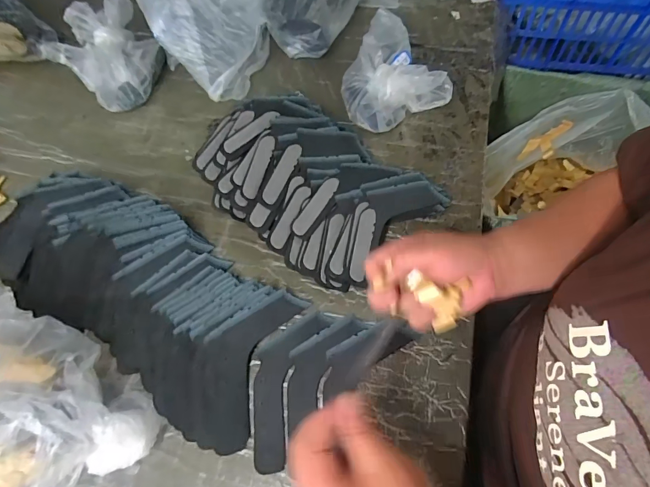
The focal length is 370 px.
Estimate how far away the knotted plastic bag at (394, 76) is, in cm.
52.0
